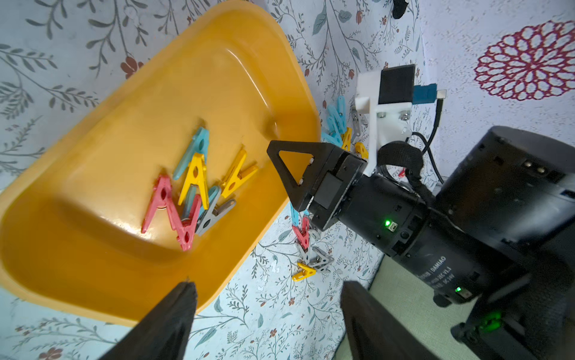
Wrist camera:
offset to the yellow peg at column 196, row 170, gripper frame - Left 7.8 centimeters, up 0.2 centimeters, forward 12.5 centimeters
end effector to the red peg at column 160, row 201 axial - 10.3 centimeters
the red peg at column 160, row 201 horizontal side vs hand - Left
